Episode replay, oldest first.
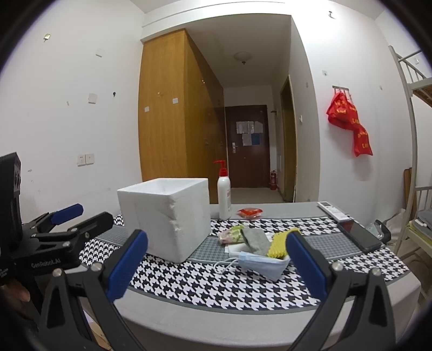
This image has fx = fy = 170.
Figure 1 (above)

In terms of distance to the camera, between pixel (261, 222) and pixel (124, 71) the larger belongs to pixel (124, 71).
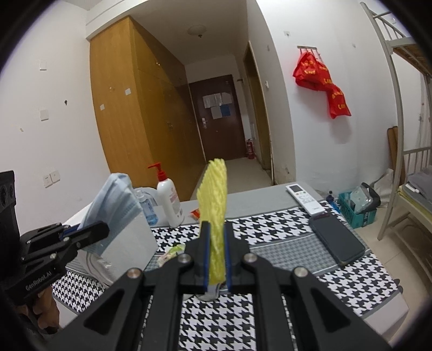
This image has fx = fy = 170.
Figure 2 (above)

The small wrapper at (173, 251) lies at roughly 34 cm from the camera.
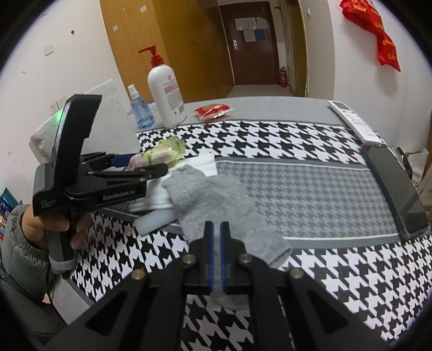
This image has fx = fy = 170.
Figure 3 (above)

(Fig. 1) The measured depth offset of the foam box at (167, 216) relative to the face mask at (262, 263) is 5 cm.
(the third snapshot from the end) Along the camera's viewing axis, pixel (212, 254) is 37 cm out.
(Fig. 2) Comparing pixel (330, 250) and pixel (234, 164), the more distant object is pixel (234, 164).
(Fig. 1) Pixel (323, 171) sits 126 cm from the camera.
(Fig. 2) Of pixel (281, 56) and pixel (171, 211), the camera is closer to pixel (171, 211).
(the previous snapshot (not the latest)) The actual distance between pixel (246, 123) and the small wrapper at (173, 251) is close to 377 cm.
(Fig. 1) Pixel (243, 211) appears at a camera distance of 58 cm.
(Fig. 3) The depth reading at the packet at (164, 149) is 22 cm.
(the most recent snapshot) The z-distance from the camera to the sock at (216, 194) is 16 cm.
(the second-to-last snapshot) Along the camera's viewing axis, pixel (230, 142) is 387 cm out.
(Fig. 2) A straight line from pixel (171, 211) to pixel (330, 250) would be 42 cm long.
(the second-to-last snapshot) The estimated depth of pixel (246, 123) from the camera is 367 cm.
